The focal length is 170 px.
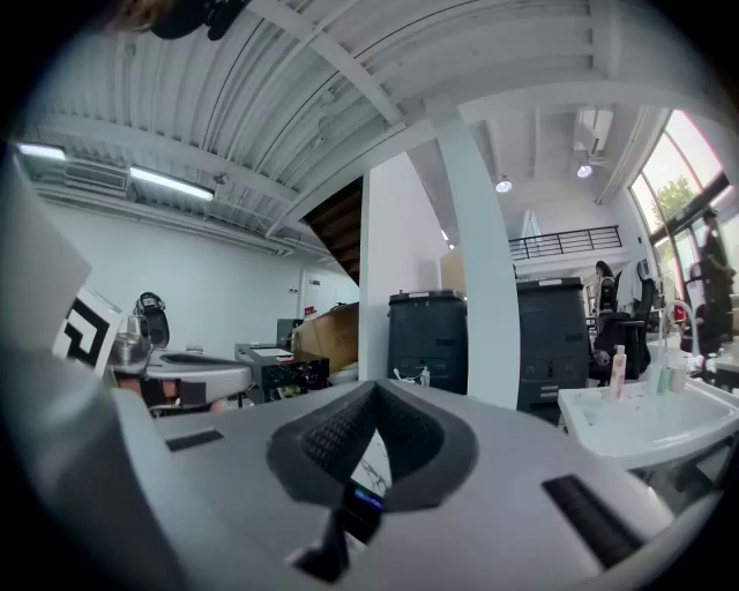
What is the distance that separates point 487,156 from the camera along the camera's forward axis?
10.152 ft

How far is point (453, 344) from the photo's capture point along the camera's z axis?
1.006 meters

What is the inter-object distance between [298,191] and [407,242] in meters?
1.733

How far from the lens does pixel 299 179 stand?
197.7 cm

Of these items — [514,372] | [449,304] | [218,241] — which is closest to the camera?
[514,372]

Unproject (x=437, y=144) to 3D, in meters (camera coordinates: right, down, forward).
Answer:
(1.254, -3.003, 2.785)

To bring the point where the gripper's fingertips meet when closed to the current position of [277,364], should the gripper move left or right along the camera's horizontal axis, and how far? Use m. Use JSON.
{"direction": "left", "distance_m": 0.601}

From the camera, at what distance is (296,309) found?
3744 mm

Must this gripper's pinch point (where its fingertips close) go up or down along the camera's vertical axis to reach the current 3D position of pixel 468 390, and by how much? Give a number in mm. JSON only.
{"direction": "down", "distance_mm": 374}

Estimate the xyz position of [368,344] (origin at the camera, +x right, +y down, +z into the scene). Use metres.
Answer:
(-0.048, 0.405, 1.331)

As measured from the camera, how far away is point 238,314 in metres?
2.819

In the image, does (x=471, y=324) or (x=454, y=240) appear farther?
(x=454, y=240)

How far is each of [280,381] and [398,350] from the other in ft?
2.629

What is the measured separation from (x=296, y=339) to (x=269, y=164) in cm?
211.7

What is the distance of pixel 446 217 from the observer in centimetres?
469.2

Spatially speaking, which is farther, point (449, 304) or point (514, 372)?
point (449, 304)

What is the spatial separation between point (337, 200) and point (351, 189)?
0.273 meters

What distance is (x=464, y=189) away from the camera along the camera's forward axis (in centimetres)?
77.3

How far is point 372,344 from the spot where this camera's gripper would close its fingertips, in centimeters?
130.7

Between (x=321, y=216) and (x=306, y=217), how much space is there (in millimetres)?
332

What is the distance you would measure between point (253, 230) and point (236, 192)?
3.750 feet

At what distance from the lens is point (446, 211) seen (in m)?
4.552

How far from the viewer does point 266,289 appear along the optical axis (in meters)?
3.291

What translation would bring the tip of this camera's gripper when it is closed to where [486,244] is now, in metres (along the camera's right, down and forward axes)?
(0.508, -0.273, 0.584)

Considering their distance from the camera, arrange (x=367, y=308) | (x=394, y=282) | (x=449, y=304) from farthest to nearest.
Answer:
(x=394, y=282), (x=367, y=308), (x=449, y=304)

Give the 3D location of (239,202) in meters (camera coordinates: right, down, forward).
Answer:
(-2.199, -1.471, 2.221)

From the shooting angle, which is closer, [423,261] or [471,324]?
[471,324]
